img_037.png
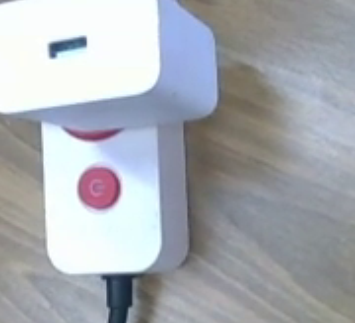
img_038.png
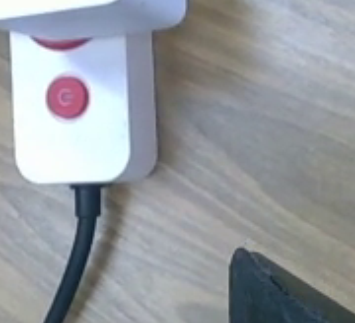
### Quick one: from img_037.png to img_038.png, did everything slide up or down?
up

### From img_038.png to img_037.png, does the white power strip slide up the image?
no

